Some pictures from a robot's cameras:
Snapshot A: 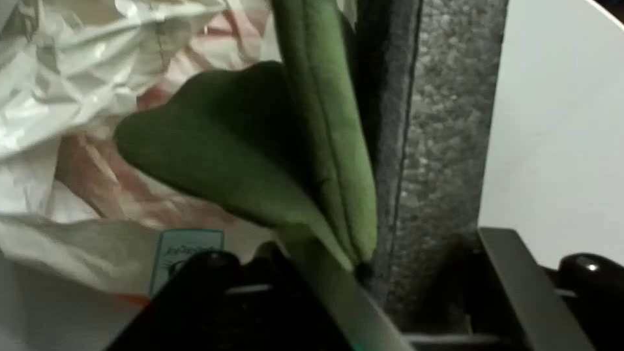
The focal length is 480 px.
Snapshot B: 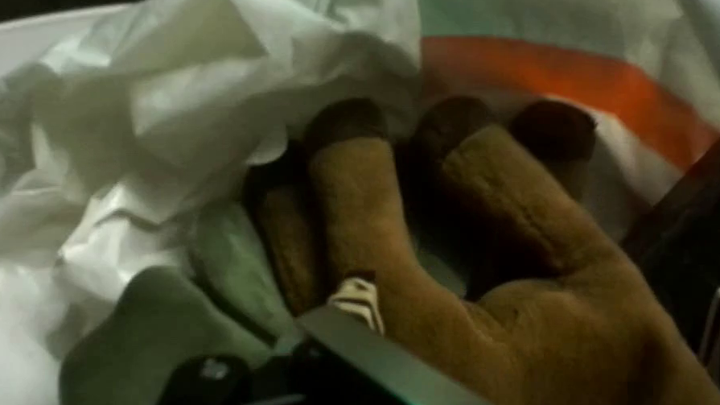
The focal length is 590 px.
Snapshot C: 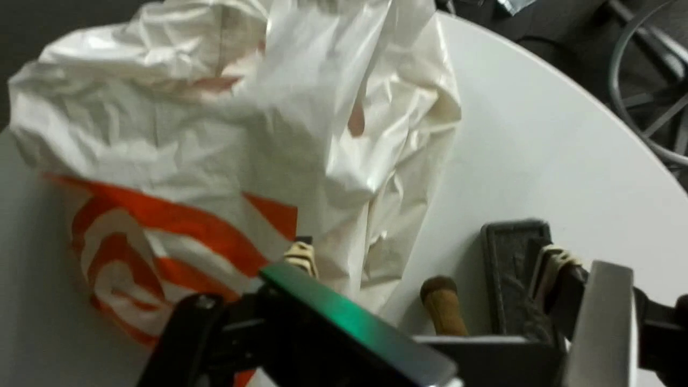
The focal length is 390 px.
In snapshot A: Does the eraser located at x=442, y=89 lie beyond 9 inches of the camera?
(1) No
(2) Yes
1
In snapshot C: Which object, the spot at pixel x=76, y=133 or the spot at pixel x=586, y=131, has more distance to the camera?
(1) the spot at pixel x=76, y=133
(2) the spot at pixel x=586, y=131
2
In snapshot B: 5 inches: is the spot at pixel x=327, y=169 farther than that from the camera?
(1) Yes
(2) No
1
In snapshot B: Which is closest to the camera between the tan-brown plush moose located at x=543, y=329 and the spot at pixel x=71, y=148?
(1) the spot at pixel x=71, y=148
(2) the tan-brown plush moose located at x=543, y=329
2
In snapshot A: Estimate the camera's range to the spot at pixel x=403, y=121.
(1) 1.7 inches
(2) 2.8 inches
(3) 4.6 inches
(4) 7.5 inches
3
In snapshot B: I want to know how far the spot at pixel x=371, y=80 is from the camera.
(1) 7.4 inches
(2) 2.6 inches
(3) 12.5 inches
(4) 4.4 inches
1
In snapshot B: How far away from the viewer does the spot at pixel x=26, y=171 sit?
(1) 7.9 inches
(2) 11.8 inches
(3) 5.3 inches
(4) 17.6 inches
1
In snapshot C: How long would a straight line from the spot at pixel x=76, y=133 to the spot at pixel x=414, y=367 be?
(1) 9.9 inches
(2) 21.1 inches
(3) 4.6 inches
1
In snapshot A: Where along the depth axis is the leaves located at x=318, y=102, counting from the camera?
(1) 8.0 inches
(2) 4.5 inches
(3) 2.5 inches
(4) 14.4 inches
2
